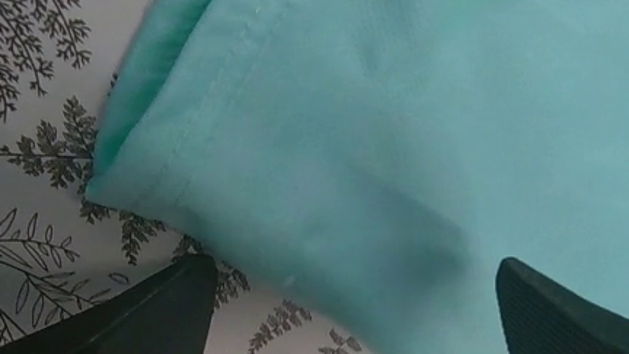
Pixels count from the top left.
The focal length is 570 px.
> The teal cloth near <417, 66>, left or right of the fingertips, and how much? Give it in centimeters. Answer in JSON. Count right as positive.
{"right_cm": 1.7}
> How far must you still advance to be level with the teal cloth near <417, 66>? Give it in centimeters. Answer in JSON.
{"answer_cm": 3.9}
